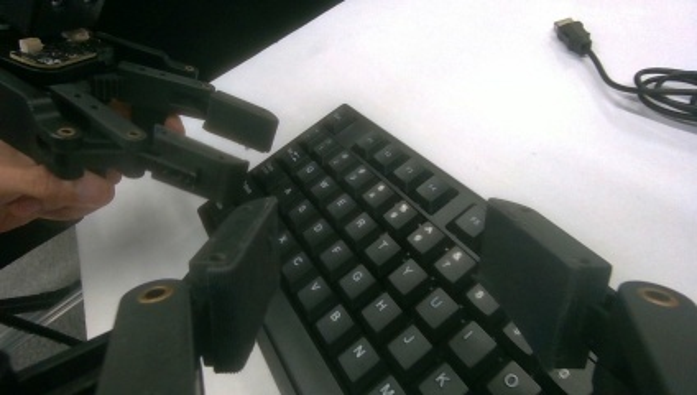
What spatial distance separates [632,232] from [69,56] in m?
0.279

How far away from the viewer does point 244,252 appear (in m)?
0.073

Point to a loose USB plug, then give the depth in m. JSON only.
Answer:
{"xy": [572, 32], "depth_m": 0.253}

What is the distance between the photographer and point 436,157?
22.8 centimetres

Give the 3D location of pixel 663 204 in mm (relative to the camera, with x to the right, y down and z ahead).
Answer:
(150, 4, 168)

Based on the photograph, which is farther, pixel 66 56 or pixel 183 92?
pixel 183 92

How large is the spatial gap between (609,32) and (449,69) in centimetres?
11.3

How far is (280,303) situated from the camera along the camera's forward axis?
0.570 feet

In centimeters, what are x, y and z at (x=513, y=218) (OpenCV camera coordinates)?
(3.6, 0.4, 7.6)

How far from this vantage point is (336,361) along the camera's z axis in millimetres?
149

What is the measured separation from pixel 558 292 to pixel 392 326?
9.6 cm

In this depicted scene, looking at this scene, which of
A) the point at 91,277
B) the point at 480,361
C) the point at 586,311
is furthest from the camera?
the point at 91,277

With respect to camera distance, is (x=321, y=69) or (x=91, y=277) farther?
(x=321, y=69)

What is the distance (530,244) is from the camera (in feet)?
0.229

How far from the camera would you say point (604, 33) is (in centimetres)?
25.6

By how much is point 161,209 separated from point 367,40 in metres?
0.238

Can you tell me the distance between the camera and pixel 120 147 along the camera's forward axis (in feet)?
0.484

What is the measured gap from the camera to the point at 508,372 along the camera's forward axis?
126mm
